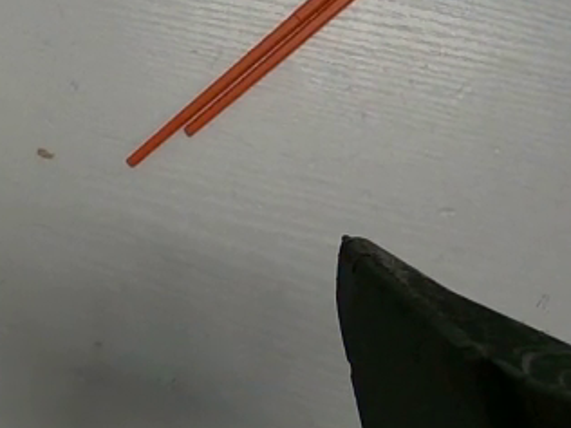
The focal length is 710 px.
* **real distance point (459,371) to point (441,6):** 21.0 cm
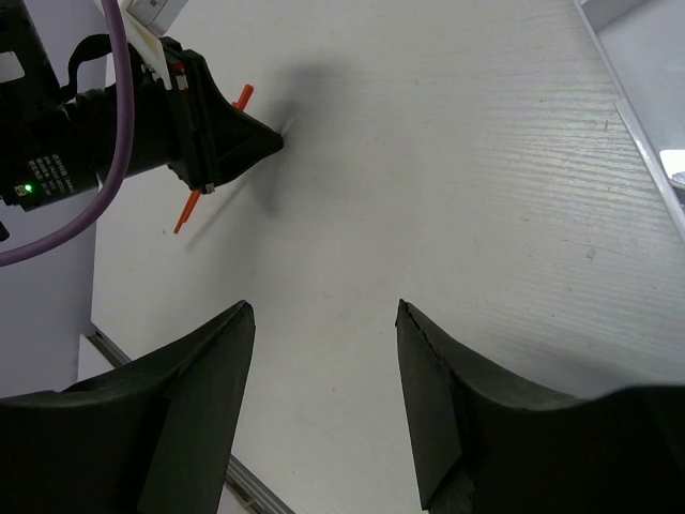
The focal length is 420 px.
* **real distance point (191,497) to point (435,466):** 5.3 cm
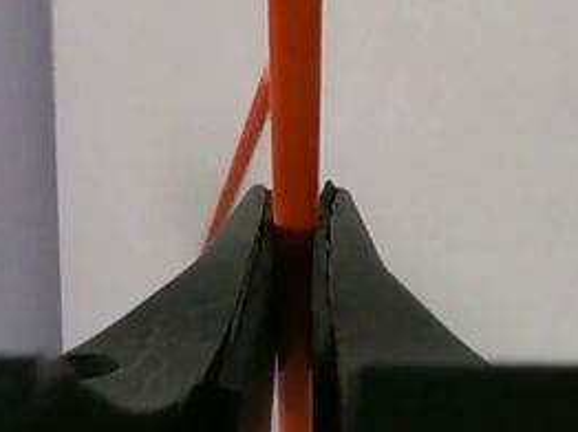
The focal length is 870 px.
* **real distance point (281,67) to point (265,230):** 2.7 cm
